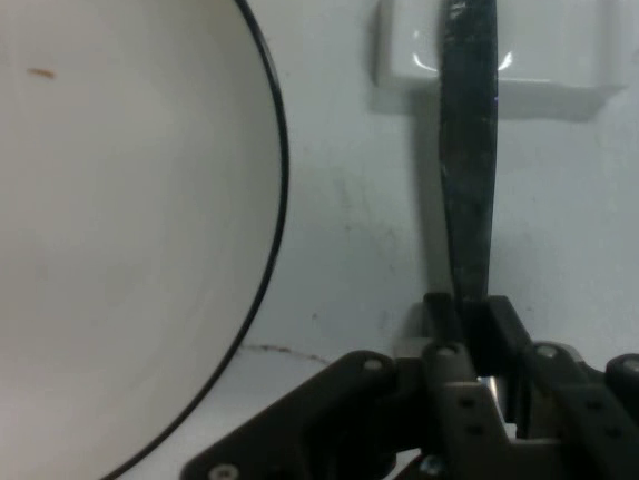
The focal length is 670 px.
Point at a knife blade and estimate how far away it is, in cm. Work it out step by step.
Location: (467, 146)
Edge pixels: (439, 122), (497, 122)
Size in the image = 497 - 439 = 58 px
Actual size: about 1.6 cm
Depth = focal length * actual size / size in the image = 670 * 1.6 / 58 = 18.5 cm
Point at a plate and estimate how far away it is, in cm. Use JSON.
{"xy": [123, 202], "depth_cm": 19.5}
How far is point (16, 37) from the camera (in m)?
0.195
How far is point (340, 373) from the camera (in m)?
0.131
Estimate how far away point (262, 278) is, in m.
0.182
